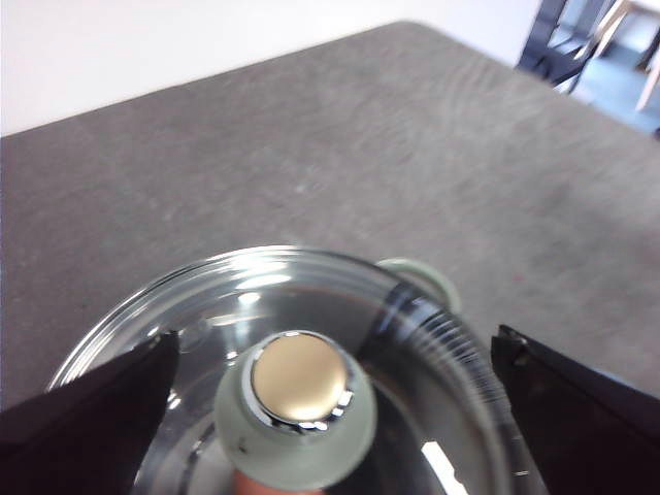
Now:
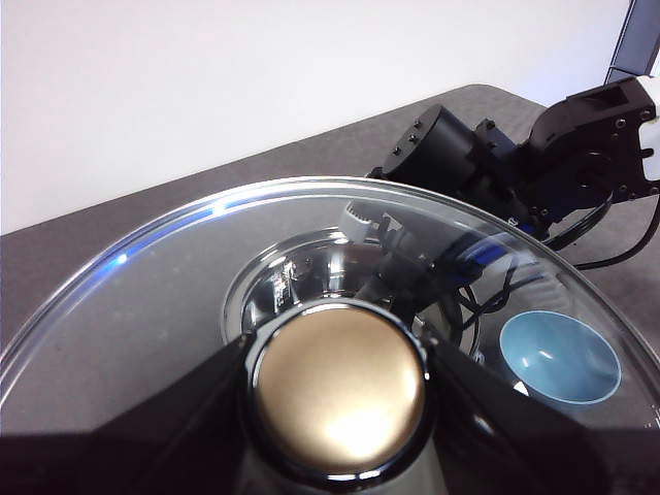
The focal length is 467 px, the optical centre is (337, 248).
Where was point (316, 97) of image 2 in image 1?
[210, 20]
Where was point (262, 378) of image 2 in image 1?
moved
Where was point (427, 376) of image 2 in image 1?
on the gripper
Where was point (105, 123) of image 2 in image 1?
out of view
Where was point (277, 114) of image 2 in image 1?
[154, 43]
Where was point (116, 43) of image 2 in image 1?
out of view
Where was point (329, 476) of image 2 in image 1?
moved
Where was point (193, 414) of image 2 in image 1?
on the gripper
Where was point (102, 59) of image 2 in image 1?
out of view
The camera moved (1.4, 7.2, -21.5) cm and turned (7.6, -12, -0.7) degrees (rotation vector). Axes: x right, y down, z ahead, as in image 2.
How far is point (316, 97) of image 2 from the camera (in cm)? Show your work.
In image 1: (210, 20)
Lens distortion: small
Corrected for the turn = (210, 20) rotated by (-7.6, 12, 0.7) degrees = (317, 98)
Shift in x = 317 - 316 = 1 px, too small to triangulate
Estimated depth ≈ 96.0 cm
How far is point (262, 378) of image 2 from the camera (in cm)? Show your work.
In image 1: it moved, so can't triangulate
Estimated depth ≈ 10.4 cm
